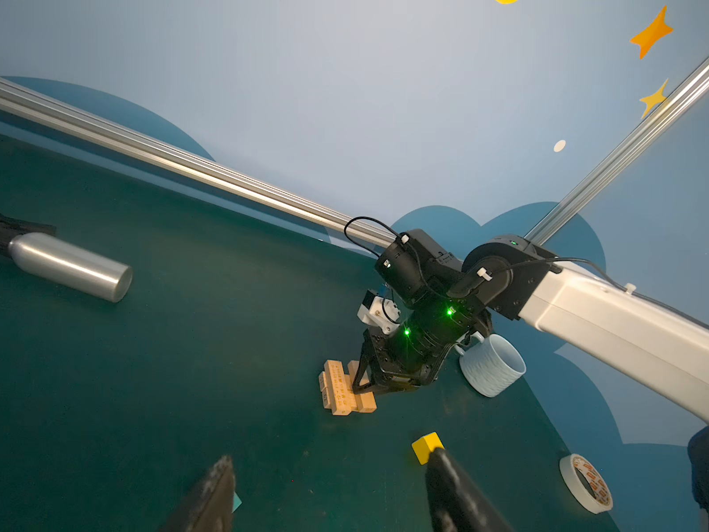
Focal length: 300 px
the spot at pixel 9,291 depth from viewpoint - 294 mm
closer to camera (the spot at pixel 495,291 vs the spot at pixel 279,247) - The spot at pixel 495,291
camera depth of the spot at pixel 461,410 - 558 mm
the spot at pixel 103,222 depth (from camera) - 417 mm
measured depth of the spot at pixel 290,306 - 504 mm
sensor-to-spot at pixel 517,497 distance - 486 mm
